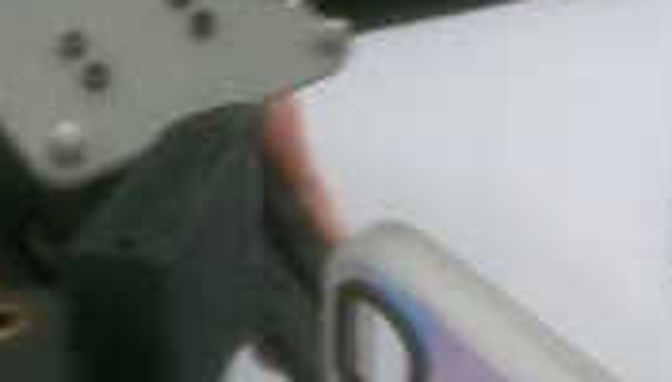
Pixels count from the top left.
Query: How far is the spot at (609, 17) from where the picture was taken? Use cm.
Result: 50.6
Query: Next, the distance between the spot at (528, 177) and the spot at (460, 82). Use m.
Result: 0.092
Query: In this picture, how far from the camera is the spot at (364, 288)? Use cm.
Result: 11.7
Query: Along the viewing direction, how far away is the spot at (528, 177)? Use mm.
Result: 401
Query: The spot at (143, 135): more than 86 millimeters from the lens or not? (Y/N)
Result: Y
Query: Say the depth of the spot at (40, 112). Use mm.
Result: 134
